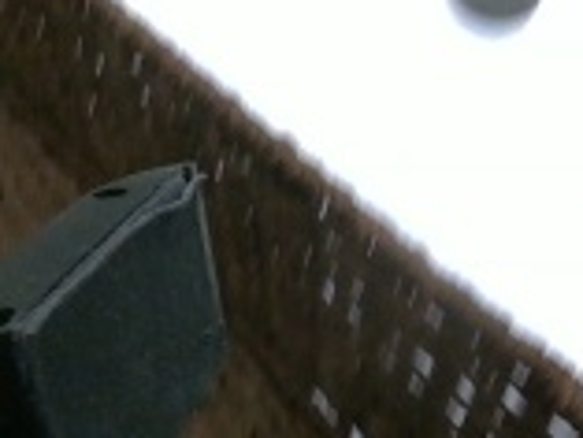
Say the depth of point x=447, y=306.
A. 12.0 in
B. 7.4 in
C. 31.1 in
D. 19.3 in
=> B.
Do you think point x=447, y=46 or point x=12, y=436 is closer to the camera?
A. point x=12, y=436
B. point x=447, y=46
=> A.
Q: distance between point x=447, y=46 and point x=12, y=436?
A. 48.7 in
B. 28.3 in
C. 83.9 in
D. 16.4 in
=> D.
